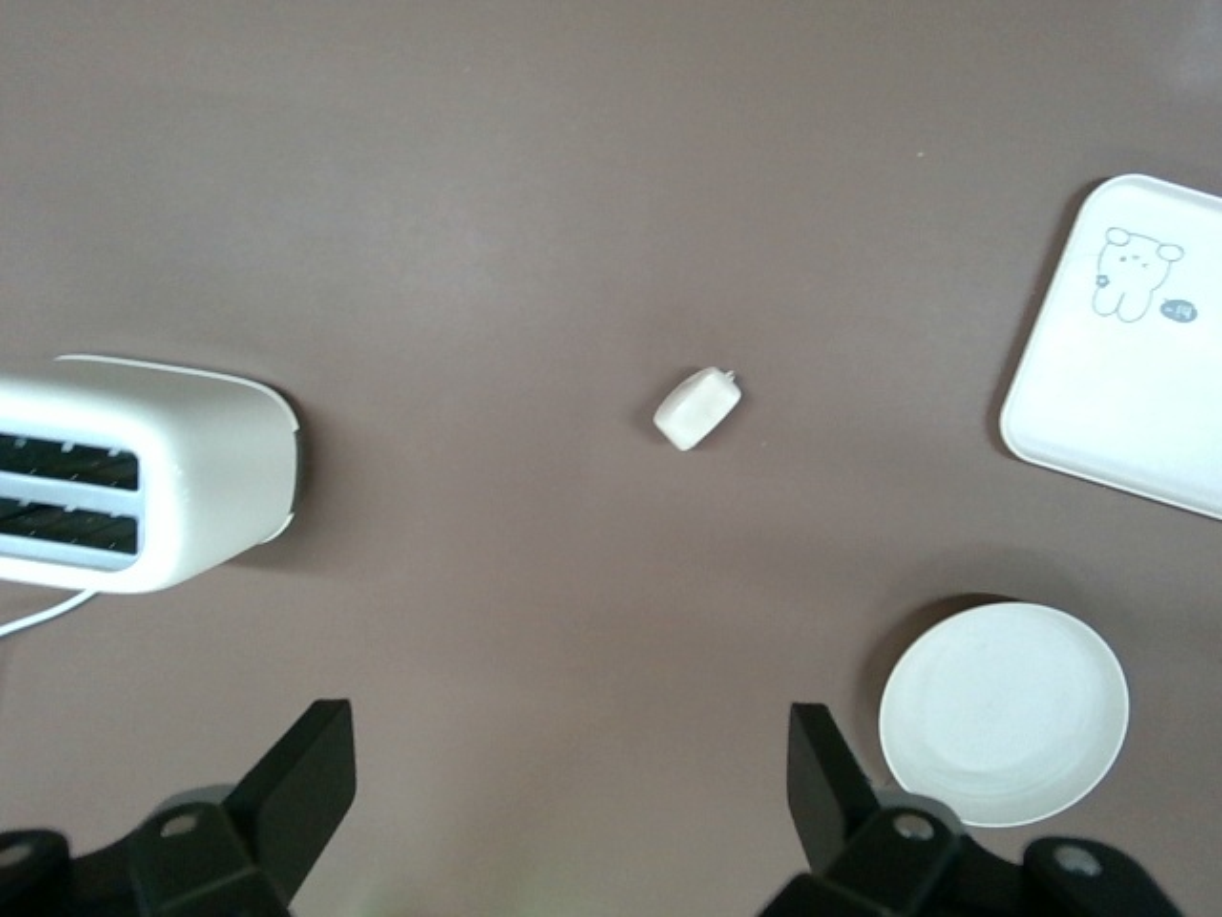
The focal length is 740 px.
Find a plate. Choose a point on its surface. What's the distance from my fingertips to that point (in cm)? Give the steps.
Where the fingertips would meet: at (570, 746), depth ≈ 16.4 cm
Plate: at (1003, 721), depth ≈ 62.3 cm
Ahead = object depth − fingertip depth = 62.3 − 16.4 = 45.9 cm
Right of the fingertips ≈ 33.8 cm
Down from the fingertips ≈ 15.3 cm
Total distance = √(ahead² + right² + down²) = √(45.9² + 33.8² + 15.3²) = 59.0 cm
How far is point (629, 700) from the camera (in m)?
0.636
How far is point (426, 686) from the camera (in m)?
0.642
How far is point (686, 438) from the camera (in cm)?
57.3
